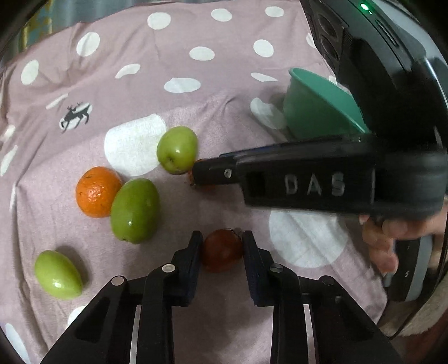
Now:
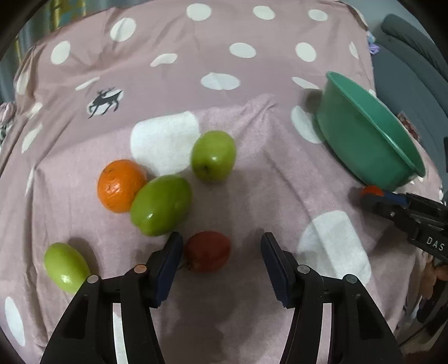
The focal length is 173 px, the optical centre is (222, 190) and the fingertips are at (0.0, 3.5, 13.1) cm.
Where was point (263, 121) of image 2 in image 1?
[224, 114]
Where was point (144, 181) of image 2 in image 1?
[120, 183]
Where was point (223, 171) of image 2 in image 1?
[187, 160]
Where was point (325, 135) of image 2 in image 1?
[286, 122]
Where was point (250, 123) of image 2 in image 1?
[212, 118]
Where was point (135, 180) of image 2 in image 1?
[111, 184]
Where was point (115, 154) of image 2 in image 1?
[90, 161]
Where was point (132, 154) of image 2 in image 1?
[106, 159]
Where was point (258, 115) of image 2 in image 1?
[219, 109]
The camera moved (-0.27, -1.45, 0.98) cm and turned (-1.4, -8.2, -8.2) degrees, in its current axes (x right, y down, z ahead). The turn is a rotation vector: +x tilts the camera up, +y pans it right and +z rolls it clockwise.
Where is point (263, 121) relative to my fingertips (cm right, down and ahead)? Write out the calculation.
In image 1: (224, 114)
Lens distortion: small
With the camera's turn undone = (224, 114) rotated by (1.4, 8.2, 8.2) degrees = (261, 110)
Parallax in y = 110 - 121 = -11 px
Pixels from centre = 110 - 190 = -80 px
Depth = (focal length × move down - pixels from centre × move ahead) / parallax = (173 × (-1.45) - (-80) × 0.98) / (-11) = (-250.85 - (-78.4)) / (-11) = -172.45 / (-11) = 15.7 cm
Right of the camera ≈ 4.0 cm
Down from the camera ≈ -6.8 cm
Offset = (right, down, depth) - fingertips = (4.0, -6.8, 15.7) - (0.0, 3.5, 13.1) = (4.0, -10.3, 2.6) cm
Between the fingers? no
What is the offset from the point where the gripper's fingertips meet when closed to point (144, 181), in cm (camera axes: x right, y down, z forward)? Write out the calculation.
In image 1: (120, 183)
Lens distortion: too large to triangulate
Estimated depth ≈ 12.2 cm
Right of the camera ≈ -6.0 cm
Down from the camera ≈ -0.8 cm
Offset = (right, down, depth) - fingertips = (-6.0, -0.8, 12.2) - (0.0, 3.5, 13.1) = (-6.0, -4.3, -0.9) cm
Between the fingers? no
